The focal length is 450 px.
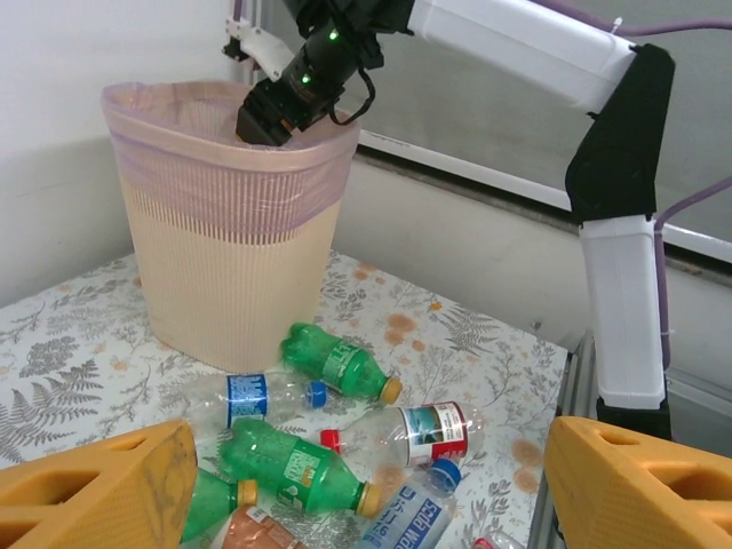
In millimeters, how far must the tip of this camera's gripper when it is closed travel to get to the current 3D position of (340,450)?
410

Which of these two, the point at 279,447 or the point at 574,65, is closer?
the point at 574,65

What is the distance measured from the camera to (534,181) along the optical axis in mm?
768

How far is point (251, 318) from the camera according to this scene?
0.53 metres

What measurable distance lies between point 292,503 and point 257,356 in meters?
0.20

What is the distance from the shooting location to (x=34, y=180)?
2.058ft

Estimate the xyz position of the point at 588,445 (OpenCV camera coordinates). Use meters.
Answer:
(0.039, 0.029, 0.077)

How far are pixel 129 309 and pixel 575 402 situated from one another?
25.65 inches

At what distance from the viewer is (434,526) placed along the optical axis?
392 mm

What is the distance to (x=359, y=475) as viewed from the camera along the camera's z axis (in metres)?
0.47

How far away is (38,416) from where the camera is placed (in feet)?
1.56

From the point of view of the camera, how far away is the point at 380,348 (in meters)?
0.67

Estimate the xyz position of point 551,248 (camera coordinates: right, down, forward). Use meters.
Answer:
(0.349, -0.047, 0.821)

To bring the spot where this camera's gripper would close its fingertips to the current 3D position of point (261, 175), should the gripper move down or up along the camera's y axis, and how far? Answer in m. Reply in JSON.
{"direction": "up", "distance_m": 0.127}

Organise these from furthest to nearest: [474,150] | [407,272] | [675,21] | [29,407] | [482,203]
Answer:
[407,272], [482,203], [474,150], [675,21], [29,407]

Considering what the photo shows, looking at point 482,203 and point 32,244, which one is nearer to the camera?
point 32,244

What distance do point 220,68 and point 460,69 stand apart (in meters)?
0.45

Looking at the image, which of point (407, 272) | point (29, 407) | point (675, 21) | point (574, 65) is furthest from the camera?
point (407, 272)

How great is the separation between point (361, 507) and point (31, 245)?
0.60m

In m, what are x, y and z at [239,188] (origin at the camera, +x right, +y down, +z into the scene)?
(-0.115, -0.082, 0.427)

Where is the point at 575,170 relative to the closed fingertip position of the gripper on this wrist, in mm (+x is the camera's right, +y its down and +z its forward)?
(177, -121, 279)

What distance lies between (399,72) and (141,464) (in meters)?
0.83

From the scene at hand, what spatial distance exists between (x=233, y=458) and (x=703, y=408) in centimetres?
69.1

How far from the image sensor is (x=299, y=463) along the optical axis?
41.7 cm

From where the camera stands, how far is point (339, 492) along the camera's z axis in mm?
418

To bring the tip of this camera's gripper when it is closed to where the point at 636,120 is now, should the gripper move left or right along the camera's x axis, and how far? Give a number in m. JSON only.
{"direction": "right", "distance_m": 0.210}

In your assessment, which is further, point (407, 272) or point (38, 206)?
point (407, 272)
